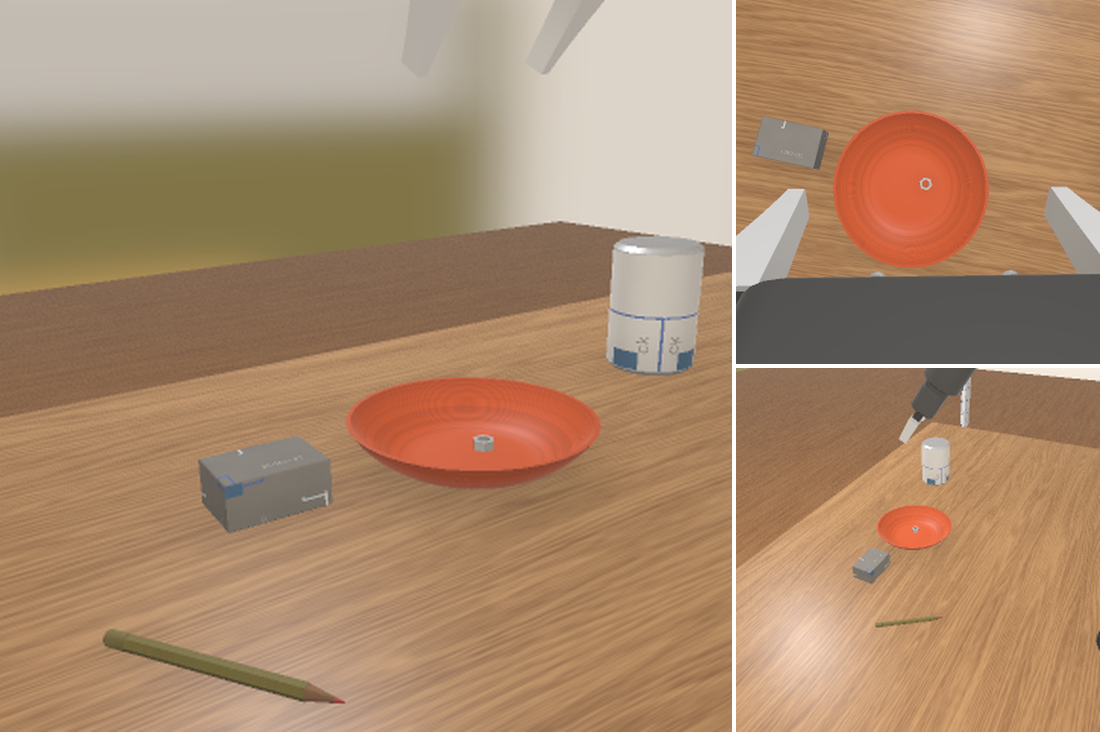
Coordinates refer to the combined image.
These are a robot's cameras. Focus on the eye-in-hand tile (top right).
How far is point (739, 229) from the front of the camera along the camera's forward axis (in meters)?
0.384

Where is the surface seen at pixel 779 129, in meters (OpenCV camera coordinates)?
(-0.151, -0.057, 0.356)

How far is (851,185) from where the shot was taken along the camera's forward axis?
0.375 metres

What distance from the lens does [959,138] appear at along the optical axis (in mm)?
371

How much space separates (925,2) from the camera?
1.294 feet

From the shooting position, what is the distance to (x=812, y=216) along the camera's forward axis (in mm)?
388

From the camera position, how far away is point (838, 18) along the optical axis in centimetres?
38.9

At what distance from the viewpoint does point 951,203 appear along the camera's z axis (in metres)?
0.391

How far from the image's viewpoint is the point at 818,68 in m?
0.388
